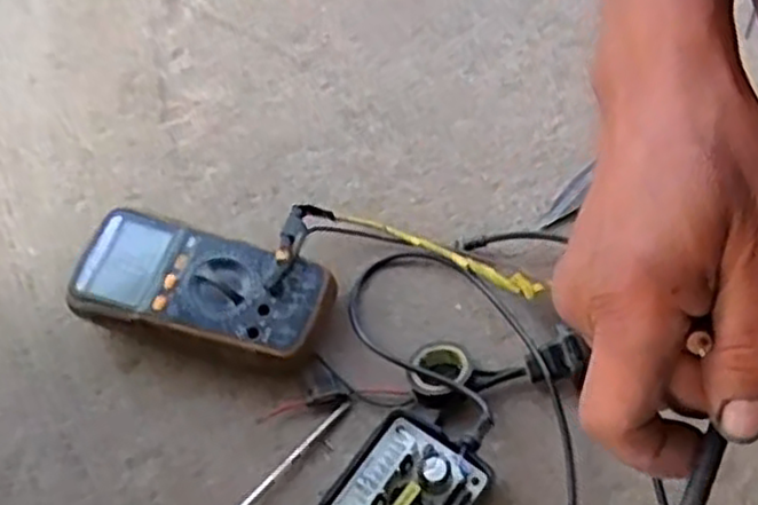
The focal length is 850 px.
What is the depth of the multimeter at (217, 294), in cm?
64.9
